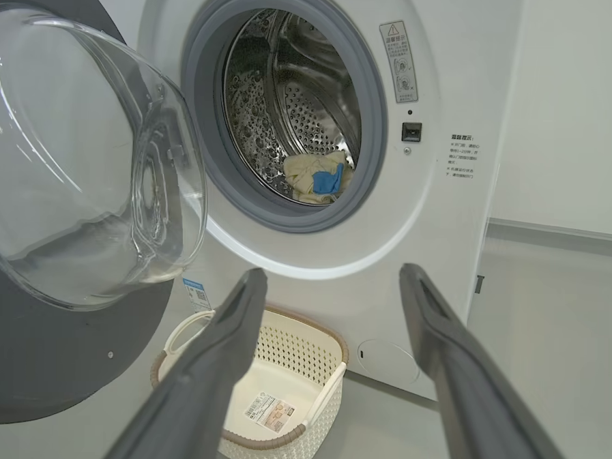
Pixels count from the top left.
Tell me how far into the scene the spot at x=350, y=291 sits, measured from the camera. Tell me briefly. -> Looks like 0.515m.
i need the depth for the washing machine @ x=445, y=213
Tell me briefly. -> Roughly 0.377m from the viewpoint.
Find the distance between the clothes @ x=315, y=176 and the warning label @ x=399, y=63. Tell me briefly. -> Approximately 0.289m.
What's the camera's distance to the clothes @ x=315, y=176? Tell me briefly. -> Depth: 0.612m.
